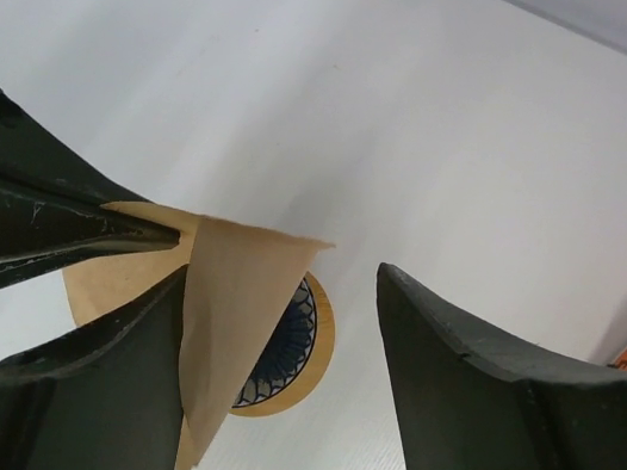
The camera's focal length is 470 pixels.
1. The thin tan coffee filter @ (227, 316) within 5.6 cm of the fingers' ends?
yes
